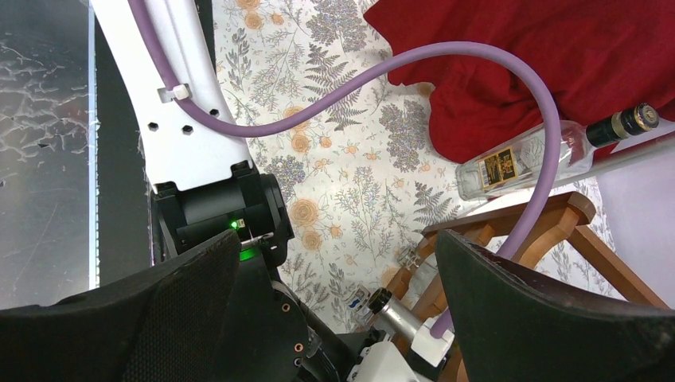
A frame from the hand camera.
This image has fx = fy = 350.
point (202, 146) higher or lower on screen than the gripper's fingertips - higher
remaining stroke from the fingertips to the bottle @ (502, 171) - 25 cm
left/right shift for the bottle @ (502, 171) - right: 23 cm
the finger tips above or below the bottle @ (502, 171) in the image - below
